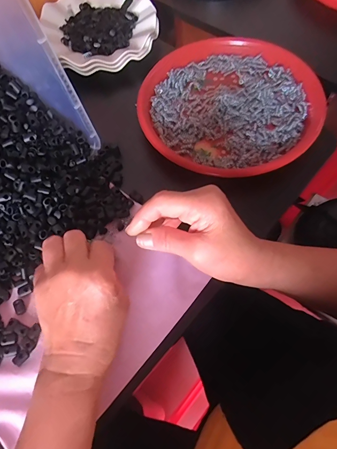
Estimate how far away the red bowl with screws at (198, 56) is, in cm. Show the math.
Opposite edges: (137, 107), (327, 107)
Actual size ≈ 25.6 cm
Size in pixels = 327 - 137 = 190 px
Focal length ≈ 320 px
Distance = focal length * actual size / size in pixels = 320 * 25.6 / 190 = 43.1 cm
